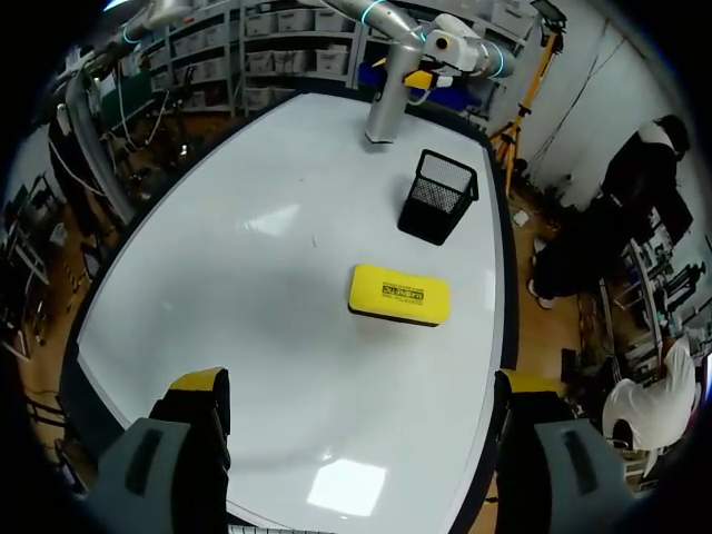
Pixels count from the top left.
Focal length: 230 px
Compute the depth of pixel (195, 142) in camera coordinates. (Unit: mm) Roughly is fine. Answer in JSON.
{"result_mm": 1610}

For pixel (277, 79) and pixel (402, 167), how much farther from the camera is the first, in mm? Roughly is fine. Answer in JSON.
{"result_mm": 1153}

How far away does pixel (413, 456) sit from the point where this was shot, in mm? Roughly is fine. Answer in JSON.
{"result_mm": 181}

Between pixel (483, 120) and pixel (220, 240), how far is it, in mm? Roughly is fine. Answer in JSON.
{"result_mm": 1986}

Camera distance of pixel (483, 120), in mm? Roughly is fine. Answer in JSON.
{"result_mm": 1395}

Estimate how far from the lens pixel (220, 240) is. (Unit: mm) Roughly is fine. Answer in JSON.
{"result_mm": 274}

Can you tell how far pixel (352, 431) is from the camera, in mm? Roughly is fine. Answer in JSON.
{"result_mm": 191}

